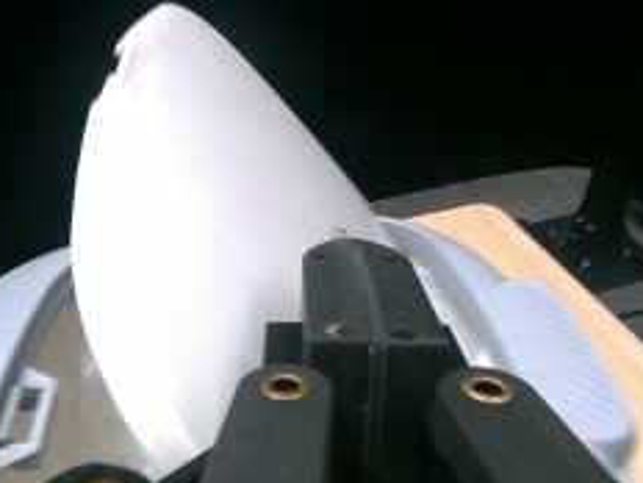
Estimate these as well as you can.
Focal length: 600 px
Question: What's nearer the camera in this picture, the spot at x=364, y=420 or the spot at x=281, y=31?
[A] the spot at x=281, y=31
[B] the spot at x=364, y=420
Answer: [B] the spot at x=364, y=420

